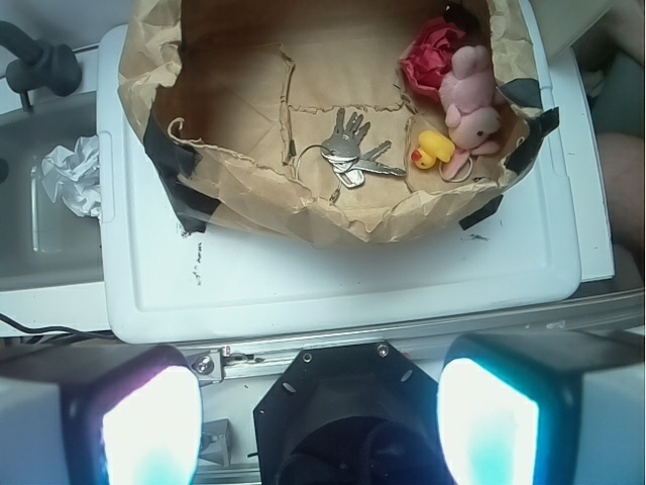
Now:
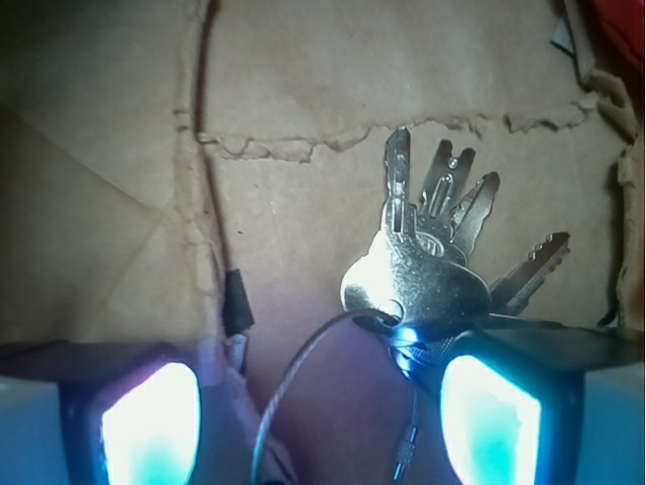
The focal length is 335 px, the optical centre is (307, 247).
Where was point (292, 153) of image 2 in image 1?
[311, 111]
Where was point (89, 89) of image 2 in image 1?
[256, 87]
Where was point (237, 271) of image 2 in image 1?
[293, 140]
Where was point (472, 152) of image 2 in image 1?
[362, 115]
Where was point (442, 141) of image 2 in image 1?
[354, 112]
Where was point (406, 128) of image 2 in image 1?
[344, 107]
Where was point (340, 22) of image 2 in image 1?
[329, 76]
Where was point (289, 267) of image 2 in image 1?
[307, 141]
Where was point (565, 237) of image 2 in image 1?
[389, 142]
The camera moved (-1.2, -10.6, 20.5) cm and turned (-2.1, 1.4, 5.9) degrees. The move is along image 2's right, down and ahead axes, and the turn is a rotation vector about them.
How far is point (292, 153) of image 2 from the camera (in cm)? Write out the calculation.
Match in image 1: (311, 111)
Lens distortion: small
With the camera's turn undone = (311, 111) rotated by (2.1, -1.4, -5.9) degrees = (288, 97)
Parallax in y = 97 - 153 = -56 px
Pixels from centre = 97 - 247 = -150 px
Depth = (focal length × move down - pixels from centre × move ahead) / parallax = (335 × (-10.6) - (-150) × 20.5) / (-56) = (-3551 - (-3075)) / (-56) = -476 / (-56) = 8.5 cm
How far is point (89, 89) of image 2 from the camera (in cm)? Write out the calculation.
Match in image 1: (256, 87)
Lens distortion: too large to triangulate
Depth ≈ 7.9 cm
